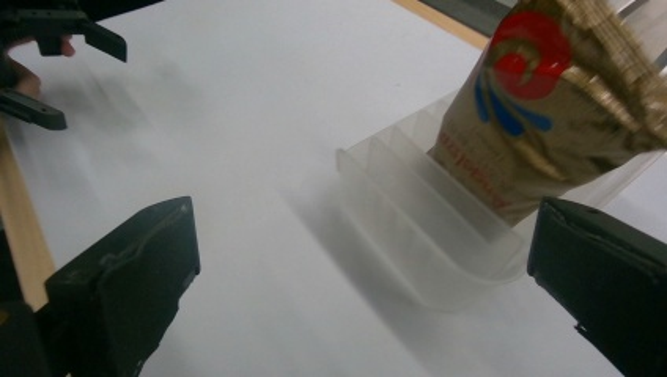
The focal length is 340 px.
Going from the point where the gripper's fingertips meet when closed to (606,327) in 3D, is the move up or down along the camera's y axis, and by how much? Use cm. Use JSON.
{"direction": "down", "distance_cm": 2.1}

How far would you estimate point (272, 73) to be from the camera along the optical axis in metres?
0.406

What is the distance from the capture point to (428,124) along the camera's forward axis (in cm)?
28.3

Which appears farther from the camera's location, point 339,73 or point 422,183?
point 339,73

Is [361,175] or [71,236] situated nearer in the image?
[361,175]

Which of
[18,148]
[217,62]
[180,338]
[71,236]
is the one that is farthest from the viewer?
[217,62]

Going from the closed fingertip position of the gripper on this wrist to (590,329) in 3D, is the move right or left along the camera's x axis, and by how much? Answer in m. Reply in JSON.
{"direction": "right", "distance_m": 0.045}

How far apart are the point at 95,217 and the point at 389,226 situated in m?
0.254

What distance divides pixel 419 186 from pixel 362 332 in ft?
0.368

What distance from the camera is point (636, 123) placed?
12.7 centimetres

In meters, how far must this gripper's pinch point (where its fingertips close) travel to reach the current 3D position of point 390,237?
0.140

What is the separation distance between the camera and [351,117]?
0.365m

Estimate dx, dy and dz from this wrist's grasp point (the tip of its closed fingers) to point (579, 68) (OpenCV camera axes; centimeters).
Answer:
(9.1, -5.5, 2.5)

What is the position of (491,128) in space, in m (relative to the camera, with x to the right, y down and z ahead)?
(0.087, -0.033, 0.187)

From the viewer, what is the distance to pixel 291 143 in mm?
345

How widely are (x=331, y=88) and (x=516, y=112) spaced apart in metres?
0.250

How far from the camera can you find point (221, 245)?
28.2cm

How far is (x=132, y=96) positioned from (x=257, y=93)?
0.459 feet

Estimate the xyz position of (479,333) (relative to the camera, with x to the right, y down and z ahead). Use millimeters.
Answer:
(105, 105, 245)

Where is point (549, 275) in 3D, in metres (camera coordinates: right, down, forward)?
(0.051, 0.021, 0.080)

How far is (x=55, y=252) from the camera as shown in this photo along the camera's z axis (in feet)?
0.914

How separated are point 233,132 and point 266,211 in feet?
0.340

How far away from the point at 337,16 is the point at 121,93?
0.961 ft

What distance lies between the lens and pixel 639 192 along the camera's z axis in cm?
31.6

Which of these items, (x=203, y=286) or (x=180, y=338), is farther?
(x=203, y=286)

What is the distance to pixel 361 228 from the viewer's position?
0.285m

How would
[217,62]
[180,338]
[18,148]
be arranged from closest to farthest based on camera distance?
1. [180,338]
2. [18,148]
3. [217,62]
